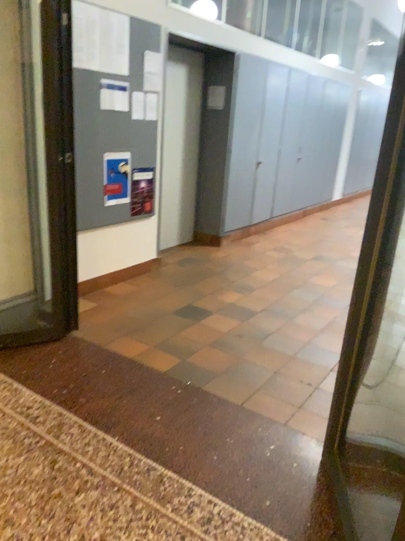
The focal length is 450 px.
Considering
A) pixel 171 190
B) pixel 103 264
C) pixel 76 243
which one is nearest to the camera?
pixel 76 243

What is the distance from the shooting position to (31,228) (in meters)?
3.01

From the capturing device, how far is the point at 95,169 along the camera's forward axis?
11.5ft

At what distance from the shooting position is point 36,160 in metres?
2.72

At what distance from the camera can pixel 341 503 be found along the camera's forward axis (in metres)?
1.67

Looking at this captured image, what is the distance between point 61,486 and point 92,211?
2275 millimetres

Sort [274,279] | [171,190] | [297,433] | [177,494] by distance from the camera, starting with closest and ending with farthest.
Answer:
1. [177,494]
2. [297,433]
3. [274,279]
4. [171,190]

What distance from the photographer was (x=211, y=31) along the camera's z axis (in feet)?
13.5

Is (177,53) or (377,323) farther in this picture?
(177,53)

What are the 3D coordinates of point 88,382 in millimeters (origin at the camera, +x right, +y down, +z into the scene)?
(-629, 654, 2492)

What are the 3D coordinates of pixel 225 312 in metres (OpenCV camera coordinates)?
(0.19, 0.38, 3.56)

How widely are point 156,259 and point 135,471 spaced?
2.92 m

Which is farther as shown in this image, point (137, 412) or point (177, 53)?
point (177, 53)

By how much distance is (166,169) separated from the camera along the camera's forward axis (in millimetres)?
4852

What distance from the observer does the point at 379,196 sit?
1.60 metres

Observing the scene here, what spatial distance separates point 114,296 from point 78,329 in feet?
2.15

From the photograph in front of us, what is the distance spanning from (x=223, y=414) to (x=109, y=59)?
2.67 m

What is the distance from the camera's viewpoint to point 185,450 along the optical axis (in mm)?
2033

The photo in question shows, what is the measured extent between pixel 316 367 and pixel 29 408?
1.68 meters

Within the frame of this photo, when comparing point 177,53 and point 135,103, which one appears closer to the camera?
point 135,103

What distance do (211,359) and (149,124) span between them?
2.19m

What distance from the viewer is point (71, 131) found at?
2.89 metres

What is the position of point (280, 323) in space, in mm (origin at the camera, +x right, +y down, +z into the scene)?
(601, 447, 3420)
